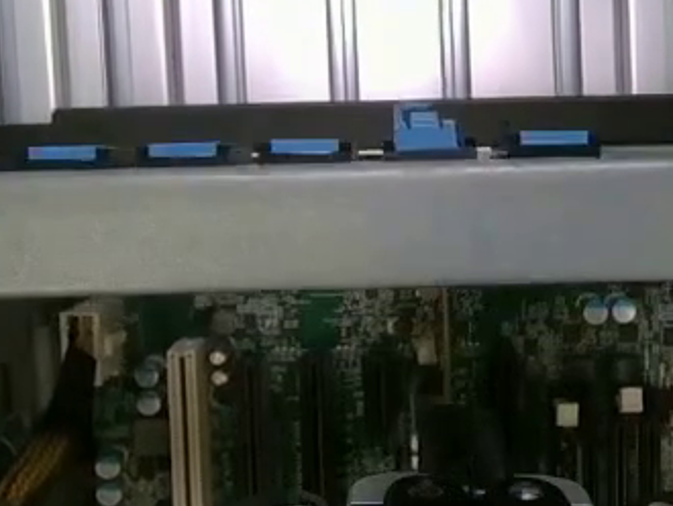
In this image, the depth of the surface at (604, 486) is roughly 10 inches.
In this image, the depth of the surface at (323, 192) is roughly 4 inches.
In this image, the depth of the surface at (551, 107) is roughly 10 inches.
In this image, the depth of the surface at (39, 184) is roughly 4 inches.
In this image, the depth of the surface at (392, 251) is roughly 4 inches.
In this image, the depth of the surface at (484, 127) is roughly 10 inches.
